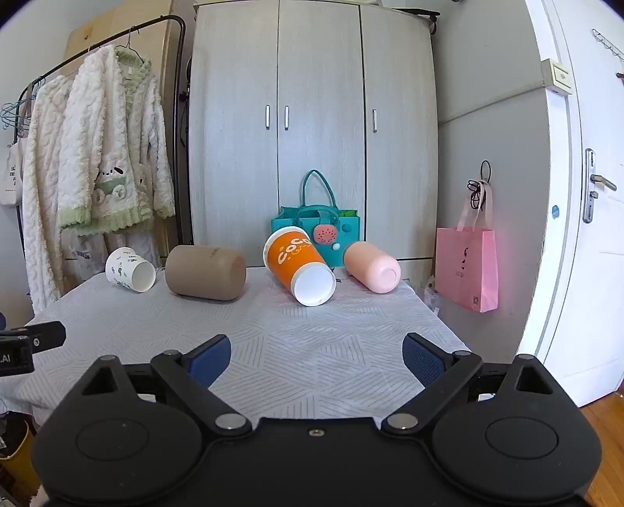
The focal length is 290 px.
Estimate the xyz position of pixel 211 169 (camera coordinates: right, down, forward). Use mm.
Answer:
(-398, -398, 1026)

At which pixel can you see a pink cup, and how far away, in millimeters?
[372, 266], 418 millimeters

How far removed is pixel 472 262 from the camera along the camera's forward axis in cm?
85.7

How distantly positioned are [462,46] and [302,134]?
79.3cm

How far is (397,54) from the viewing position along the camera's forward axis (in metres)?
0.975

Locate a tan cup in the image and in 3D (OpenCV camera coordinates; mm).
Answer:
[204,272], at (-147, 0, 370)

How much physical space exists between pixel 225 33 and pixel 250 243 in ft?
3.003

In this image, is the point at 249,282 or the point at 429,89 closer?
the point at 249,282

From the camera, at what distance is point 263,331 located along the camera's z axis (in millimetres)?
319

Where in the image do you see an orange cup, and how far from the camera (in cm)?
(298, 265), 38.4 cm

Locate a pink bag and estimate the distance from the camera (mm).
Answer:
[466, 269], 892 mm

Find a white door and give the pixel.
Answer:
(585, 194)

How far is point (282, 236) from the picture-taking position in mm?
454

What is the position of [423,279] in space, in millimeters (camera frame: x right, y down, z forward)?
(521, 34, 1314)

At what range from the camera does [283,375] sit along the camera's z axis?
246 millimetres

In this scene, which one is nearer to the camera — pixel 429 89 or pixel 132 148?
pixel 132 148

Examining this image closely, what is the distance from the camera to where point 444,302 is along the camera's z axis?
1.157m

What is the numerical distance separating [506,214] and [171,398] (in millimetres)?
972

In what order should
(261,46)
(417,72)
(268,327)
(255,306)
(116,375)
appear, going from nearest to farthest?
(116,375)
(268,327)
(255,306)
(261,46)
(417,72)

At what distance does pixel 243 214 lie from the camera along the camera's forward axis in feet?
3.608

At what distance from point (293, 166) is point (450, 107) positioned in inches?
29.38

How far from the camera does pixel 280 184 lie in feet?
3.564
